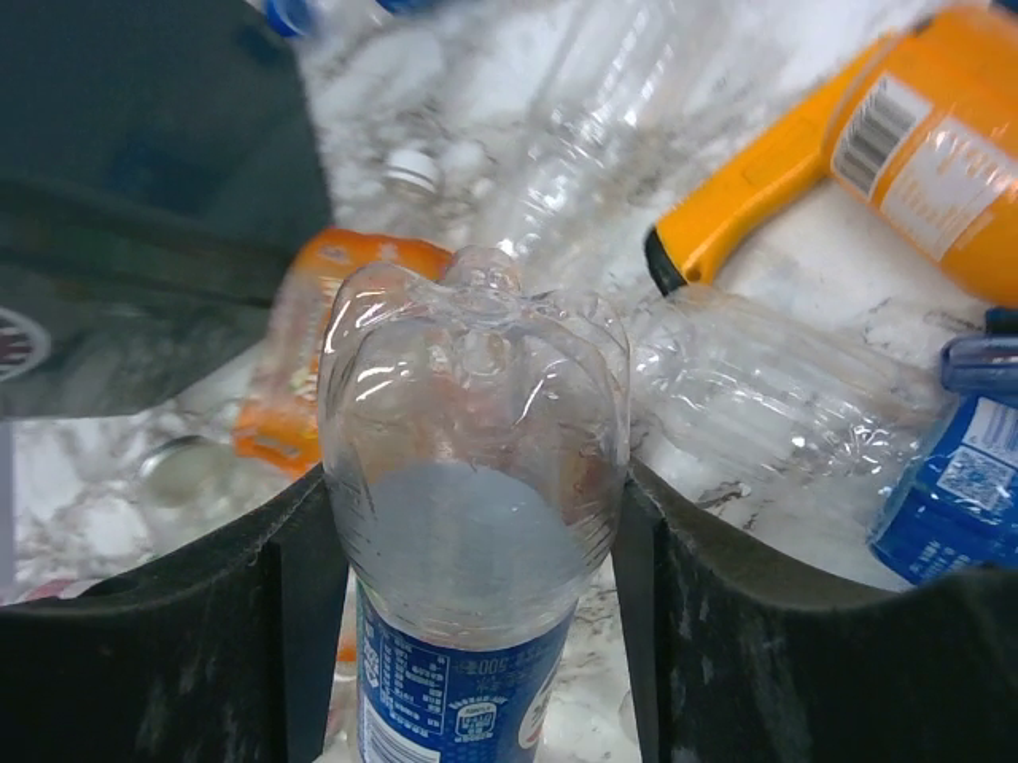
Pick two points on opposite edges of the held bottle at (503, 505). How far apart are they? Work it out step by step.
True size ~ 5.9 cm
Edges: (333, 505), (619, 505)
Apparent size = 619 - 333 = 286 px
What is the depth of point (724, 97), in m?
0.276
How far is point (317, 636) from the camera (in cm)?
11.4
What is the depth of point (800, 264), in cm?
25.4
